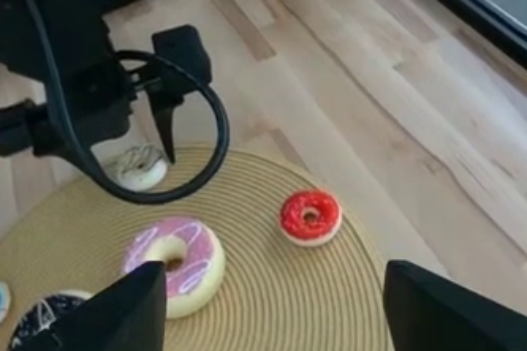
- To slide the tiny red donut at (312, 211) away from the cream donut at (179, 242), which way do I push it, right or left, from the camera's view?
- Right.
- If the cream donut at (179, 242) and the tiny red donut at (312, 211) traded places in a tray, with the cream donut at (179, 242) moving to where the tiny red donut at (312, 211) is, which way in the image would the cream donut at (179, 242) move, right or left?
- Right.
